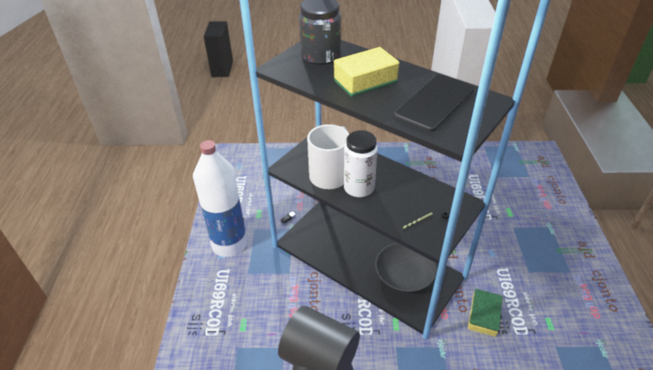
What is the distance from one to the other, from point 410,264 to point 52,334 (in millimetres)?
1635

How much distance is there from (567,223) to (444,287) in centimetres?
40.2

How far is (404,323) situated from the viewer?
3.517 ft

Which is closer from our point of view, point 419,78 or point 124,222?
point 419,78

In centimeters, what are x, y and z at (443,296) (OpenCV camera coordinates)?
(25.8, 24.6, 110.9)

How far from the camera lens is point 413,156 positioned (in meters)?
1.48

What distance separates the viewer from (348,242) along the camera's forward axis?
1.23 meters

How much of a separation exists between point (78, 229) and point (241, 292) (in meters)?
1.68

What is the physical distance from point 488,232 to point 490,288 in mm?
172

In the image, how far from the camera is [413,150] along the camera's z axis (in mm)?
1495

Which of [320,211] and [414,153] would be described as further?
[414,153]

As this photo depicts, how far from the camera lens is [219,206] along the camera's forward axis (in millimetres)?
1093

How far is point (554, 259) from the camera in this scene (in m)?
1.19

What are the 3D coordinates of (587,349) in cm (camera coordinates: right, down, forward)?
(53.5, 33.6, 102.4)

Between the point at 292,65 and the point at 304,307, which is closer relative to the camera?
the point at 304,307

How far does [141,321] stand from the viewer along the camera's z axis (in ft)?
6.84

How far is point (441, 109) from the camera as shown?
2.587ft
